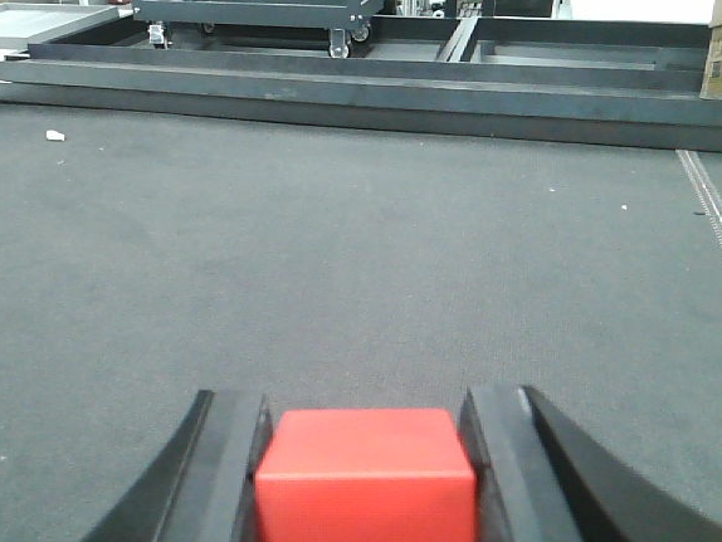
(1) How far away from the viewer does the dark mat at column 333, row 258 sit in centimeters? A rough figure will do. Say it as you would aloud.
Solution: seventy-one centimetres
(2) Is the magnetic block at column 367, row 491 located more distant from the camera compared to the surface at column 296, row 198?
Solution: no
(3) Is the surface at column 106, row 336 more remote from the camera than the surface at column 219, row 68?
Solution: no
